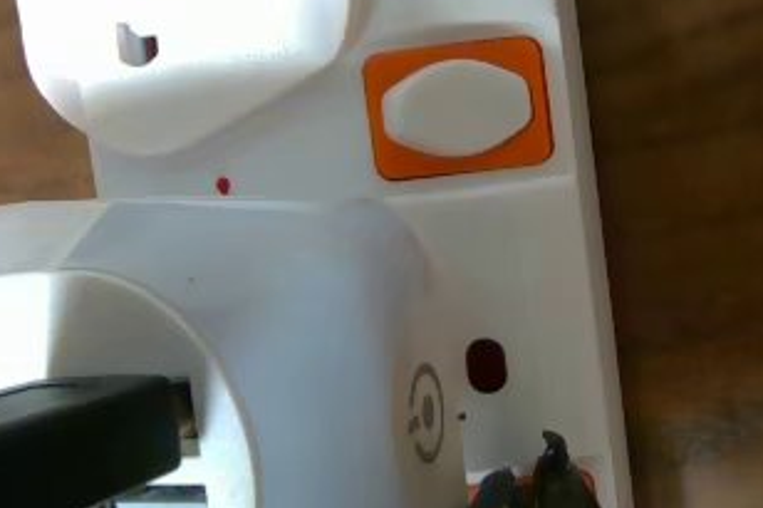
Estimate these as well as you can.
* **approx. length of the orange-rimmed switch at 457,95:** 2.1 cm
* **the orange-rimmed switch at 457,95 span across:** 1.5 cm
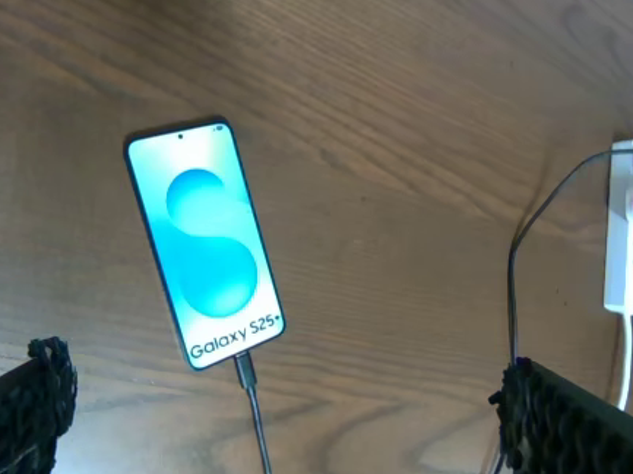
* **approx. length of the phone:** 15.9 cm
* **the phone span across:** 7.3 cm
